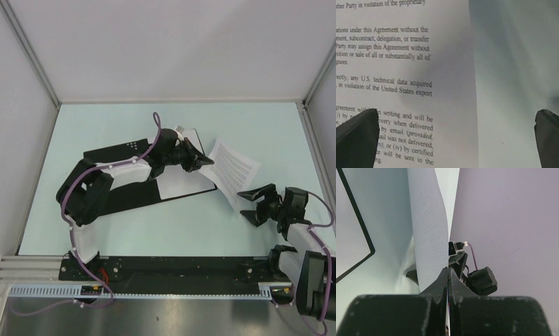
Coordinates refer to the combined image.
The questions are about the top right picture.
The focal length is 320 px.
Out of pixel <339, 152> and the printed sheet seen at <340, 0>, the one further from the camera is the printed sheet seen at <340, 0>.
Out of pixel <348, 93> and pixel <555, 38>, closest to the camera is pixel <555, 38>.
Seen from the camera, pixel <544, 83> lies at a depth of 14.5 cm.
The distance between the lens and pixel <524, 117> is 18.8 cm.
As far as I can tell, pixel <526, 79> is 15.9 cm from the camera.
distance from pixel <555, 38> to pixel <526, 79> is roughly 4.3 cm
The depth at pixel <399, 19> is 15.3 cm.
